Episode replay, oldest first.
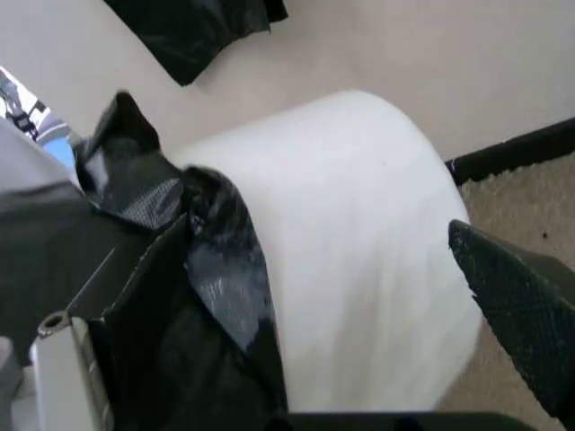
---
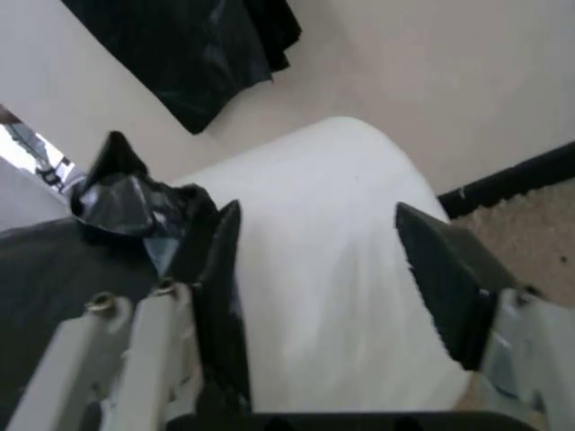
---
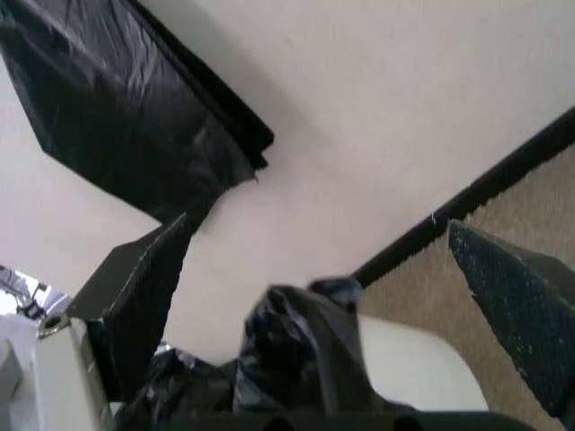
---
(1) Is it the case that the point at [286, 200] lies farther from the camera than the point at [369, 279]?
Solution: no
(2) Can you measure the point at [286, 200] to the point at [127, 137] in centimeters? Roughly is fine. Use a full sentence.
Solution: The estimated distance from the point at [127, 137] to the point at [286, 200] is 29 centimetres.
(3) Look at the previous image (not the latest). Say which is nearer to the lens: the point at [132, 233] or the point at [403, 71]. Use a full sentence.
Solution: Between the point at [132, 233] and the point at [403, 71], the lens is nearest to the point at [132, 233].
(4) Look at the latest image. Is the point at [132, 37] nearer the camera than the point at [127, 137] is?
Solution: yes
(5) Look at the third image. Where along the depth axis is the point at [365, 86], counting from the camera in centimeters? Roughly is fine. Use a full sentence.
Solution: From the lens, the point at [365, 86] is about 44 centimetres away.
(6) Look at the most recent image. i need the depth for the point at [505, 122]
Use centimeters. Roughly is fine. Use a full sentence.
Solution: The estimated depth of the point at [505, 122] from the camera is 46 centimetres.
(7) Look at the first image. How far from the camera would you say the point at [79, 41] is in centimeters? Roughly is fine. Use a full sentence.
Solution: Seen from the camera, the point at [79, 41] lies at a depth of 56 centimetres.
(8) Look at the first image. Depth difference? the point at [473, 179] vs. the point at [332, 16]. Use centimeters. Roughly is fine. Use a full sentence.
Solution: Subtracting the depth of the point at [332, 16] from that of the point at [473, 179] gives 12 centimetres.
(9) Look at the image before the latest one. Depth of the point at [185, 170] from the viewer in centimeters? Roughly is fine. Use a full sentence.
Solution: The scene depth at the point at [185, 170] is 68 centimetres.
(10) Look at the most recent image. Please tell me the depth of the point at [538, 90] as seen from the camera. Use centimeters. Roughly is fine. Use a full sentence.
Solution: Seen from the camera, the point at [538, 90] lies at a depth of 43 centimetres.
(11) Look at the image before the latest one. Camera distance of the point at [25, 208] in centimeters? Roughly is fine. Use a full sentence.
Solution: Relative to the camera, the point at [25, 208] sits at a depth of 117 centimetres.
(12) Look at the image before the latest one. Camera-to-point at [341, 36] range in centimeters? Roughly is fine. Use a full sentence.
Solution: The distance from the camera to the point at [341, 36] is 41 centimetres.
